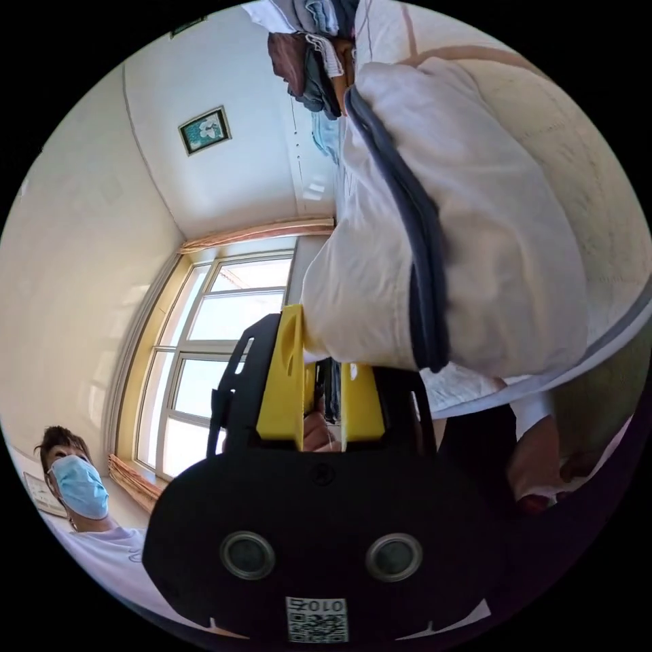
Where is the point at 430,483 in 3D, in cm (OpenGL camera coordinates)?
(3.1, -4.5, -4.0)

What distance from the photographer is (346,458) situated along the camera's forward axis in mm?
48

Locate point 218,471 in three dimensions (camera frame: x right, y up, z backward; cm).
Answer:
(-3.2, -4.1, -4.2)

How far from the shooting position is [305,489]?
0.134 ft

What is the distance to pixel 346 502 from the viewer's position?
0.038 m

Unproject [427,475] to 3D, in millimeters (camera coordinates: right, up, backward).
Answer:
(30, -43, -42)

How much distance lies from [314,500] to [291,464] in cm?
1.2

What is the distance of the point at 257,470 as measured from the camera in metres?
0.044

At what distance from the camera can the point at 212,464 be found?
0.044m

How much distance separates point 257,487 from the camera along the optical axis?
40mm

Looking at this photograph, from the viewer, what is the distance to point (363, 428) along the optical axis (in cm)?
6.2

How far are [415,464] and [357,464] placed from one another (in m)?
0.018

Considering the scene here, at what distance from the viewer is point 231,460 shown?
4.6 centimetres

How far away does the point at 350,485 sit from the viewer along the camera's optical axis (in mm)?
42
